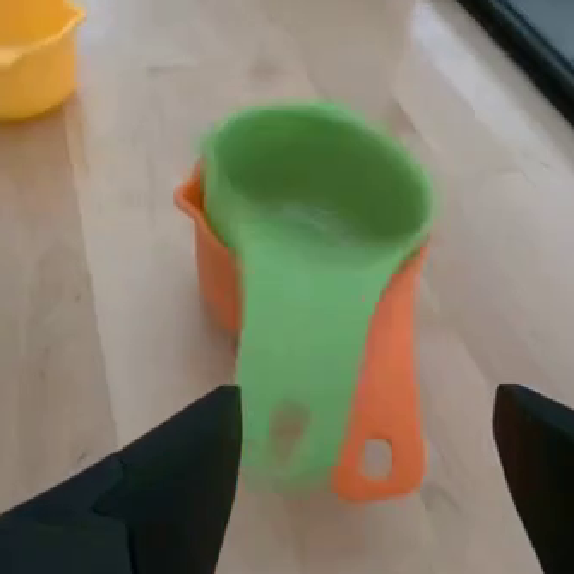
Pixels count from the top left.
(1) Along the line the hand is pointing, how far ahead of the fingertips does the orange cup @ column 370, row 430 lie? Answer in cm. No need to be exact.
Solution: 3 cm
(2) The gripper needs to line up with the green cup @ column 310, row 191; what side-to-side move does that take? Answer in cm. No need to be exact.
Solution: 1 cm left
(3) In gripper-forward terms, how far away is the green cup @ column 310, row 191 from the tips? Answer in cm. No need to be exact.
Solution: 13 cm
(4) Say the move that gets the fingers lined up with the orange cup @ column 370, row 430. Answer in cm. No need to be exact.
Solution: 1 cm right, 3 cm down
